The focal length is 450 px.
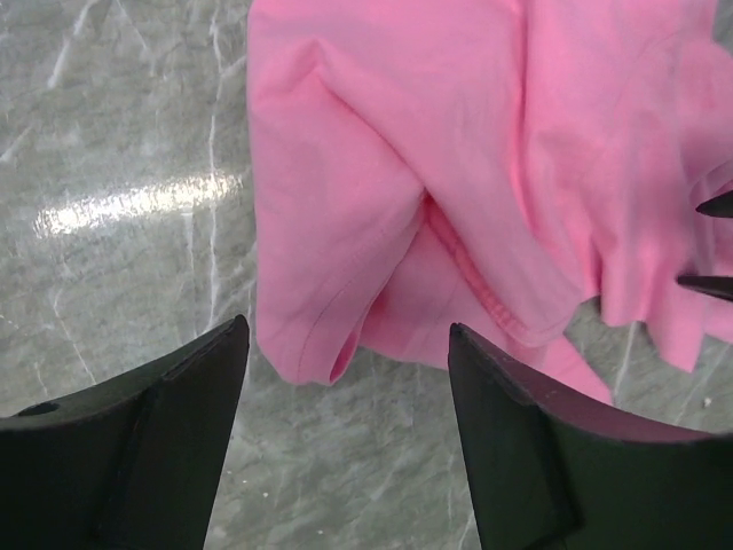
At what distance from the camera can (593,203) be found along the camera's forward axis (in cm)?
25.6

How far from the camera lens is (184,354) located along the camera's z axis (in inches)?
4.30

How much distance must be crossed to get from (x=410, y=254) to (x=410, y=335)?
0.042 metres

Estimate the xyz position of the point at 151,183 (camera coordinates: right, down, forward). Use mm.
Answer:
(-113, -50, 236)

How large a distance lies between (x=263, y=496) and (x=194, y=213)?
17.2 cm

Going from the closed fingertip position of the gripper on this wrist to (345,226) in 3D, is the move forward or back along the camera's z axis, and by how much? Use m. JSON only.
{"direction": "forward", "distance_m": 0.053}

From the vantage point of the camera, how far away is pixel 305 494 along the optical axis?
0.274m

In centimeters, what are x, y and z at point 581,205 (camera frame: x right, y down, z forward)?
(12.7, -4.2, 26.2)

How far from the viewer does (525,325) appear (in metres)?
0.232

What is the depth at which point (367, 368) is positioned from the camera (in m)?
0.273

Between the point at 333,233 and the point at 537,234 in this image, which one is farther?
the point at 537,234

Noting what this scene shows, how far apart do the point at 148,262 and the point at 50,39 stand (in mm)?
118

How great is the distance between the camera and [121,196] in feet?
0.768

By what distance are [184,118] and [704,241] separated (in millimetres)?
317

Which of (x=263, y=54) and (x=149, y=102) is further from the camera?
(x=149, y=102)

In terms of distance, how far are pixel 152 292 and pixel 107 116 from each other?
0.094 metres

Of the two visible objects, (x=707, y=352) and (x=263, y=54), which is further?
(x=707, y=352)

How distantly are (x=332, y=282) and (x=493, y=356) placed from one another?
0.355ft

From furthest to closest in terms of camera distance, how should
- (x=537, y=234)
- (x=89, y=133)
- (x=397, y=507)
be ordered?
(x=397, y=507) → (x=537, y=234) → (x=89, y=133)

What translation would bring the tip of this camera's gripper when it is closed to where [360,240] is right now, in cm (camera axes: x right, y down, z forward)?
(0.4, -3.5, 5.5)

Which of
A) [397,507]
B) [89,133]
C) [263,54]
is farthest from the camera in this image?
[397,507]

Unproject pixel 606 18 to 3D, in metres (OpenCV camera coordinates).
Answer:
(0.132, -0.141, 0.242)

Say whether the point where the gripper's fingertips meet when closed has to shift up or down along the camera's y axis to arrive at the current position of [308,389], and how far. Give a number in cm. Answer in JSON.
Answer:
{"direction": "down", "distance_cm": 4.8}

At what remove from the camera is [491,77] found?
0.733 ft

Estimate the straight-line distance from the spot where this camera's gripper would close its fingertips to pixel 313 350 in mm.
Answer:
68

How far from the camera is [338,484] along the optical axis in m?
0.278

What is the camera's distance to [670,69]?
0.264 meters
